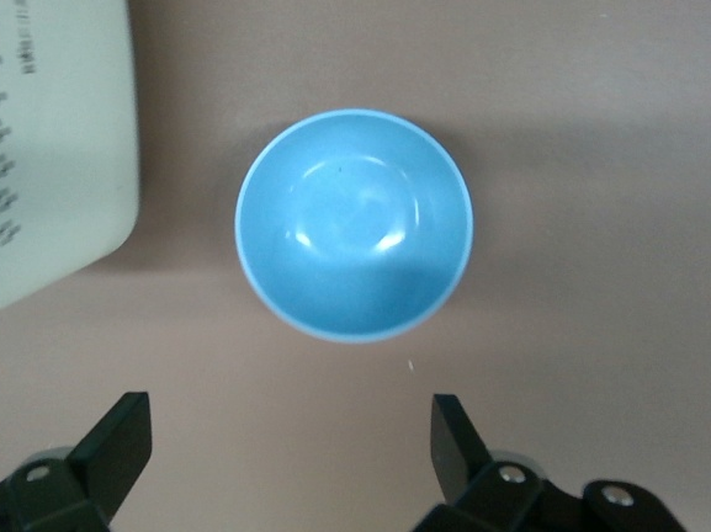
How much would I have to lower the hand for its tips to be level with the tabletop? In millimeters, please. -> 179 millimeters
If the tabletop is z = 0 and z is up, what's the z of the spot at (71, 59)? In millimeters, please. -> 97 millimeters
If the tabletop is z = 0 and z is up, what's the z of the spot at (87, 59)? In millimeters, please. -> 83 millimeters
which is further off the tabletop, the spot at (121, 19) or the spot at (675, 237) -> the spot at (121, 19)
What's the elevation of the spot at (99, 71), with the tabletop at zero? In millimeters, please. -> 73 millimeters
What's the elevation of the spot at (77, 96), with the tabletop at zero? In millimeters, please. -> 94 millimeters
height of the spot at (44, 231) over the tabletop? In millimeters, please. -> 127 millimeters
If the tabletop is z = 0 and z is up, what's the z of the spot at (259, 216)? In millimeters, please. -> 37 millimeters
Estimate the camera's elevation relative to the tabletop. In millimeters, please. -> 324 millimeters
